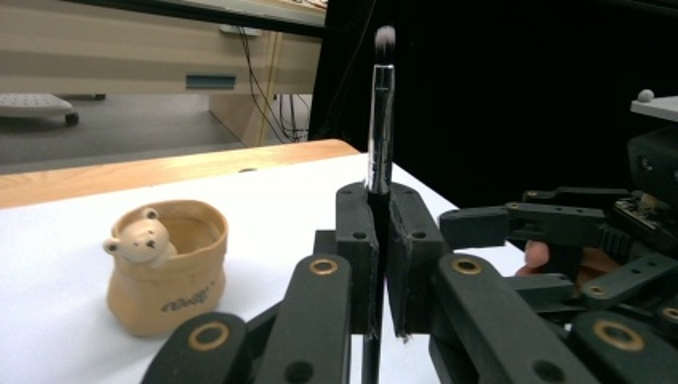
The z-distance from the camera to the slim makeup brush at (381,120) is 9 centimetres.
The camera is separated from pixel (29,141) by 145 centimetres.
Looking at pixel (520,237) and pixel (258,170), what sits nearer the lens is pixel (520,237).
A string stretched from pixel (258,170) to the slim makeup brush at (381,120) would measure 47 centimetres.
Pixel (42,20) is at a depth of 106 centimetres.
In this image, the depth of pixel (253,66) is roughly 156 centimetres.
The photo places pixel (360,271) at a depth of 8 centimetres.
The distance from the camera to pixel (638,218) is 17 centimetres.
